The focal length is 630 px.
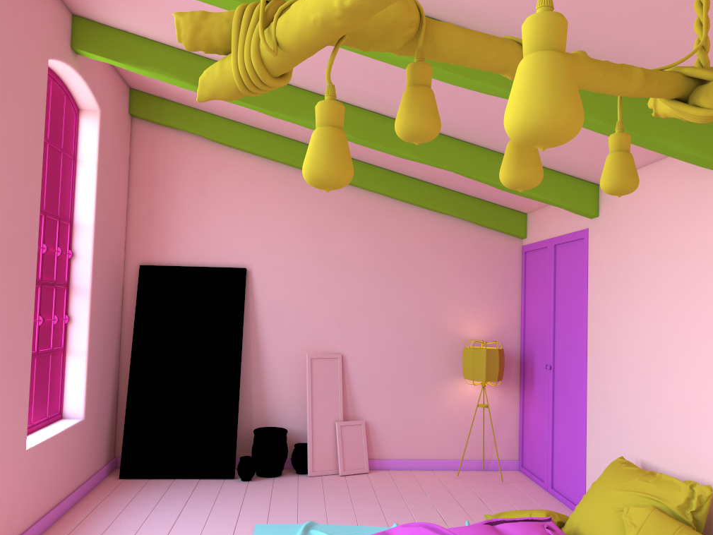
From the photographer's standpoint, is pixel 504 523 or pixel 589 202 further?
pixel 589 202

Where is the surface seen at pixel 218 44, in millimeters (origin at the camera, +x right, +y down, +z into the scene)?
(-303, -489, 1379)

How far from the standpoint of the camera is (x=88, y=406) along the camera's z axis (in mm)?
5835

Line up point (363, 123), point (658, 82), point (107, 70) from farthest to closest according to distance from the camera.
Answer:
point (107, 70) > point (363, 123) > point (658, 82)

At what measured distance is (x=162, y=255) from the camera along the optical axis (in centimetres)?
691

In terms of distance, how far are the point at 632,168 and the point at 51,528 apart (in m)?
5.04

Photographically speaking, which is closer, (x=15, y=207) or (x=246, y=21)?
(x=246, y=21)

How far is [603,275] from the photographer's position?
17.4 ft

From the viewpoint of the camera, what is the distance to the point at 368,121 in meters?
5.30

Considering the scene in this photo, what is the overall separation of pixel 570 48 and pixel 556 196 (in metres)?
2.18

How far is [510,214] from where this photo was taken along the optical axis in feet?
23.5

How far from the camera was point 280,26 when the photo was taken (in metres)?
1.23

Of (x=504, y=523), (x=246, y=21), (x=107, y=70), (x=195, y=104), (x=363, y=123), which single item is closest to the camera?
(x=246, y=21)

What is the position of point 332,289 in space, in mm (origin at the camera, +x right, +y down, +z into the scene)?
(-267, 243, 7061)

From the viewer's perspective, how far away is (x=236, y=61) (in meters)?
1.35

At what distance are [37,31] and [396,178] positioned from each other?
3812mm

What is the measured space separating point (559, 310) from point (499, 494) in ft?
6.29

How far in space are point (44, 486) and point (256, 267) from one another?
9.97 ft

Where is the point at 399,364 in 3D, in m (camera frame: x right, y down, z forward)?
(0.48, 1.10, 7.07)

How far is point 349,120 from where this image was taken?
529cm

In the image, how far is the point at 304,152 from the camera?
6990 mm

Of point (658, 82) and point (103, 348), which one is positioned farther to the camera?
point (103, 348)

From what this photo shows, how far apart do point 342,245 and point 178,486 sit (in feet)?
9.95
